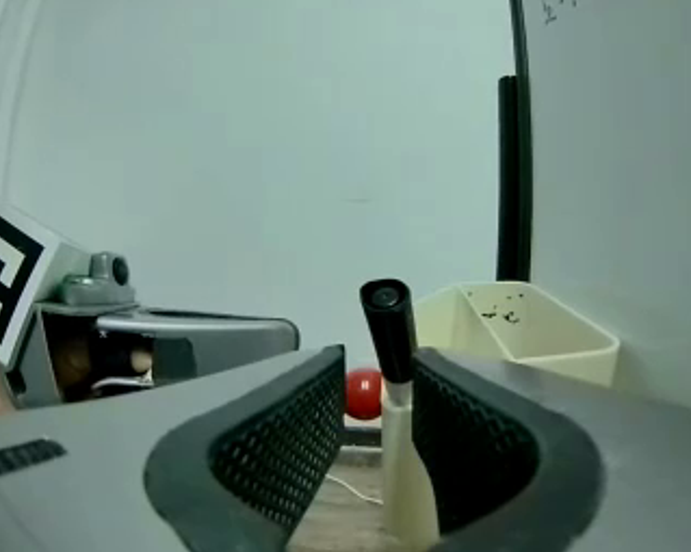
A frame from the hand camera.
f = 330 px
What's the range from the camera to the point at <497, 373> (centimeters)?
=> 8.7 cm.
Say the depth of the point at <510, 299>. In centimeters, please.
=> 23.2 cm.
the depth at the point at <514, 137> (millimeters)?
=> 226 mm.
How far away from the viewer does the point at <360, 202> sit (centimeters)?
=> 55.5 cm.
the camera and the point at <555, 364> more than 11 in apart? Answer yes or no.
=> No.
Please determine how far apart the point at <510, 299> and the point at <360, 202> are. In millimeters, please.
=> 367 mm.
